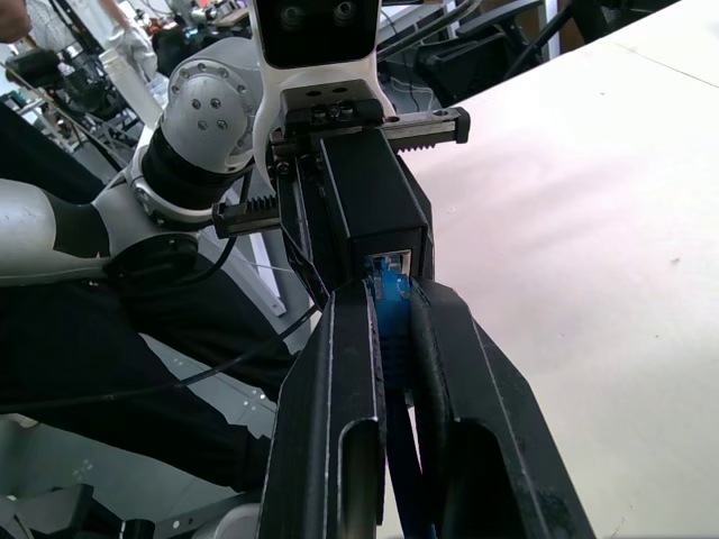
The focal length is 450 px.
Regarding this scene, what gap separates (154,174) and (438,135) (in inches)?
7.11

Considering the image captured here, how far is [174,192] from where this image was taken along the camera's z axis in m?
0.265

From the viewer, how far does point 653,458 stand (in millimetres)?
189

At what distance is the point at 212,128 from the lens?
23.1 cm

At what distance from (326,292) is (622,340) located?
197mm

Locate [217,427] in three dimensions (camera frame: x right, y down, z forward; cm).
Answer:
(-27.4, 31.9, 88.6)

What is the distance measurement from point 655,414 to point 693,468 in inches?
1.04

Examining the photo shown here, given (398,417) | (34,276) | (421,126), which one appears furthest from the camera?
(34,276)

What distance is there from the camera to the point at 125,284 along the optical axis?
0.288 meters

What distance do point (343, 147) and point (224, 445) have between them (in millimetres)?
897

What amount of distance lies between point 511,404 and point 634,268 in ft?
0.811

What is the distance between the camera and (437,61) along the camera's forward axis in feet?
3.200

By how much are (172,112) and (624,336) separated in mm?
270

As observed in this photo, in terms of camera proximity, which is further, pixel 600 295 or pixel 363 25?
pixel 600 295

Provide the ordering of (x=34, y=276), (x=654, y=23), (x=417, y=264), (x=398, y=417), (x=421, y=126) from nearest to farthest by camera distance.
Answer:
(x=398, y=417)
(x=417, y=264)
(x=421, y=126)
(x=34, y=276)
(x=654, y=23)

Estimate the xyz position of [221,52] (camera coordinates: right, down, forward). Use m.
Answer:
(-0.066, -0.109, 0.221)

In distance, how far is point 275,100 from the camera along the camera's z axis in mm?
160

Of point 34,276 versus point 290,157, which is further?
point 34,276

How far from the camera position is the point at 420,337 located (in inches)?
2.96

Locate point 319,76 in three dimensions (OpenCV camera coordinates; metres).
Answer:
(-0.012, -0.068, 0.155)

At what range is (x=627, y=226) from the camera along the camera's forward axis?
11.25 inches

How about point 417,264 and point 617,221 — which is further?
point 617,221

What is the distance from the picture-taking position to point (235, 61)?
0.217 m
